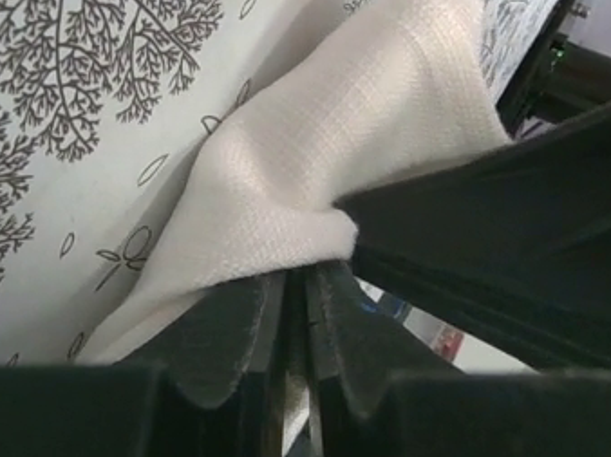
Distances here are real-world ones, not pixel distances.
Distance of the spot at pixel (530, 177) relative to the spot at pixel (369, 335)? about 6.8 centimeters
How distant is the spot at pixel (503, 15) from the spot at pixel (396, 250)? about 24.2 centimeters
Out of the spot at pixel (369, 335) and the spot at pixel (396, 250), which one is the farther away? the spot at pixel (396, 250)
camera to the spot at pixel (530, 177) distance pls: about 14.2 centimeters
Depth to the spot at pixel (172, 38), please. about 10.6 centimeters
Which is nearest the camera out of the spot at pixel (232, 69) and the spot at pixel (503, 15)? the spot at pixel (232, 69)
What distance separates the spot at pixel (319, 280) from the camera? about 11.5 centimeters
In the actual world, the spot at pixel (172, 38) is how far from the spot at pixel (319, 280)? about 4.4 centimeters
